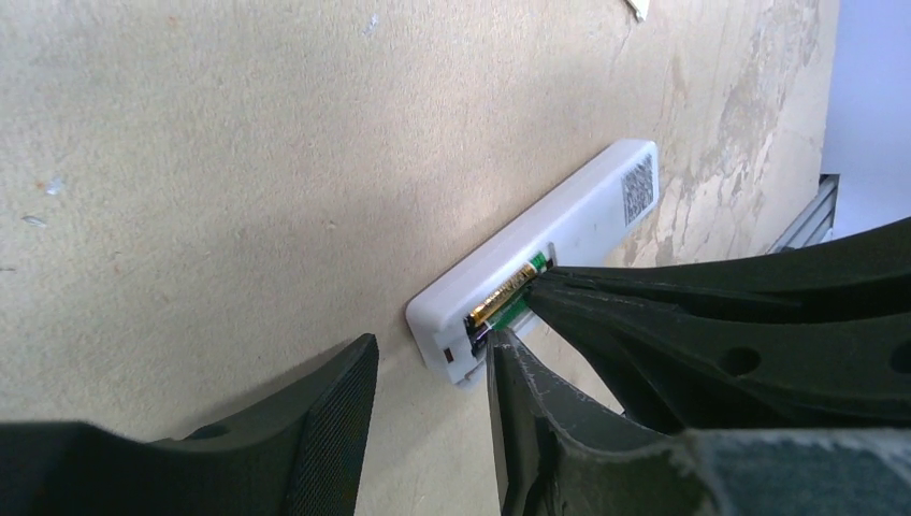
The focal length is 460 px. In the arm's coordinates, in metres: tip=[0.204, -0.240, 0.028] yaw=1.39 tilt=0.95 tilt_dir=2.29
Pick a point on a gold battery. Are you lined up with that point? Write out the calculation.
Gold battery: at (526, 273)
Where the gripper would land, going straight down: (429, 334)
Error right in the image ≈ 0.043 m
Error up in the image ≈ 0.016 m
Image right, in the arm's axes = (cos(yaw), sin(yaw)) = (cos(1.39), sin(1.39)) = (0.180, 0.984)
Image up, in the arm's axes = (-sin(yaw), cos(yaw)) = (-0.984, 0.180)
Move = error right · image right + error up · image up = 0.043 · (0.180, 0.984) + 0.016 · (-0.984, 0.180) = (-0.008, 0.045) m
Target = tip + move = (0.204, -0.240) + (-0.008, 0.045) = (0.196, -0.195) m
Length of the move = √((-0.008)² + 0.045²) = 0.046 m
Lined up (within 0.02 m)? 0.046 ≥ 0.02, so no
